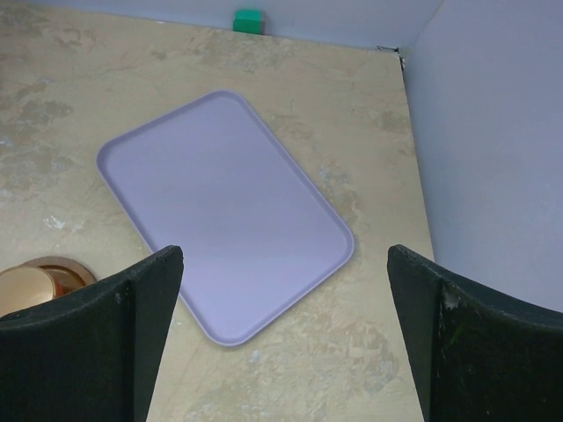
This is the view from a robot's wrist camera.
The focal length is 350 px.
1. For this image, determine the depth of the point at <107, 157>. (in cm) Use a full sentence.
The point at <107, 157> lies at roughly 44.5 centimetres from the camera.
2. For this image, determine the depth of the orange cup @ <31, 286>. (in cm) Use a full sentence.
The orange cup @ <31, 286> lies at roughly 32.7 centimetres from the camera.
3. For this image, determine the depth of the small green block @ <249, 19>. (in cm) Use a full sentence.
The small green block @ <249, 19> lies at roughly 54.9 centimetres from the camera.
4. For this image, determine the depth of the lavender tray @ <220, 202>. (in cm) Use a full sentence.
The lavender tray @ <220, 202> lies at roughly 45.1 centimetres from the camera.
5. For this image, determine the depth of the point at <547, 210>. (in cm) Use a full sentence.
The point at <547, 210> lies at roughly 33.6 centimetres from the camera.
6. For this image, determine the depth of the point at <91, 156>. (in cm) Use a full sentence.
The point at <91, 156> lies at roughly 44.5 centimetres from the camera.
